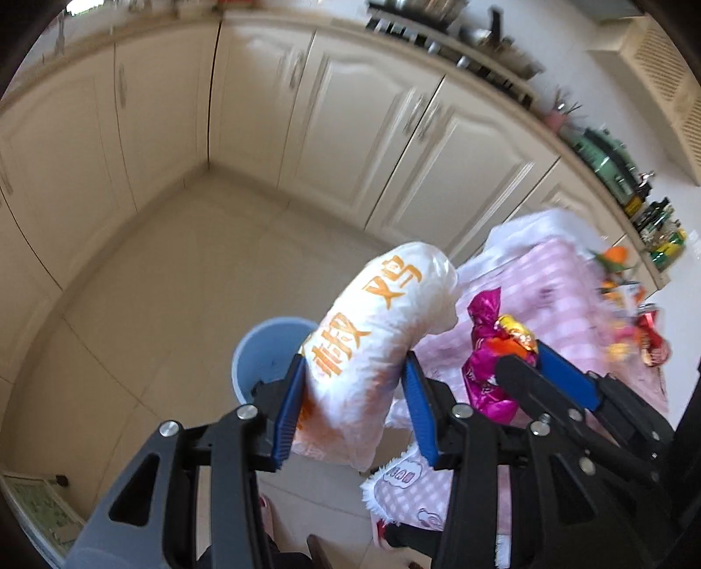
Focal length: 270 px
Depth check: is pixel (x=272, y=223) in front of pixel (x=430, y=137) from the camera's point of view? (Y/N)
N.
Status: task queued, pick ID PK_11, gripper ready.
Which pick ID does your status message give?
The pick ID is PK_11.
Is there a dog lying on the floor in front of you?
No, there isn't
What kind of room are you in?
A kitchen
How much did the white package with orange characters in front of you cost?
I can't tell its price from the photo.
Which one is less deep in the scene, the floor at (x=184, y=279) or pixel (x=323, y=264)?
floor at (x=184, y=279)
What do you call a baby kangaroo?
A joey
